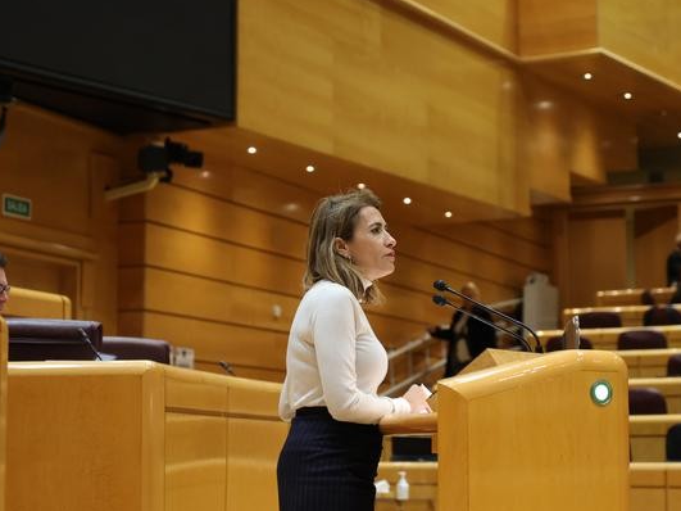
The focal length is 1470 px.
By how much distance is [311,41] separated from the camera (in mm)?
10404

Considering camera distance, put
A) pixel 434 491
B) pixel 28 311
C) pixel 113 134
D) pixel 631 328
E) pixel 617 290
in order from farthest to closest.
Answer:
pixel 617 290
pixel 631 328
pixel 113 134
pixel 434 491
pixel 28 311

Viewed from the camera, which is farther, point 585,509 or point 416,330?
point 416,330

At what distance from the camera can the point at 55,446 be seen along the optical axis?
12.4ft

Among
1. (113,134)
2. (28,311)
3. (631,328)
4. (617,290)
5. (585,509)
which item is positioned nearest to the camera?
(585,509)

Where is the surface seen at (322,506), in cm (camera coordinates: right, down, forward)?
(-4, 50, 293)

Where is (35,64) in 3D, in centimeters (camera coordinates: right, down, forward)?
(-162, -101, 786)

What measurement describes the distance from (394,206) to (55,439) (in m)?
9.05

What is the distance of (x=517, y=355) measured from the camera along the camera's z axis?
11.1 feet

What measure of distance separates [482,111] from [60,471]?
366 inches

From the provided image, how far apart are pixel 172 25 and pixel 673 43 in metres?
6.99

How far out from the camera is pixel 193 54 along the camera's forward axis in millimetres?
8921

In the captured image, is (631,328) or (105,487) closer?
(105,487)

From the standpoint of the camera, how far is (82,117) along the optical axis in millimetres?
9513

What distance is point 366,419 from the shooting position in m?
2.91

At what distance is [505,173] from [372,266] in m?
10.1

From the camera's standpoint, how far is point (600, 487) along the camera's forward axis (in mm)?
3281

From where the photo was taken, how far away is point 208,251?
1079 centimetres

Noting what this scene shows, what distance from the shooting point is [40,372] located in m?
3.77

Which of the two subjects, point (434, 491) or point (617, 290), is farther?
point (617, 290)

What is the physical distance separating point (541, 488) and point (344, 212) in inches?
28.9

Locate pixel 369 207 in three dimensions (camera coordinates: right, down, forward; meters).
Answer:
(0.06, -0.10, 3.11)

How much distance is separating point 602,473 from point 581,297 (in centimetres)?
1317
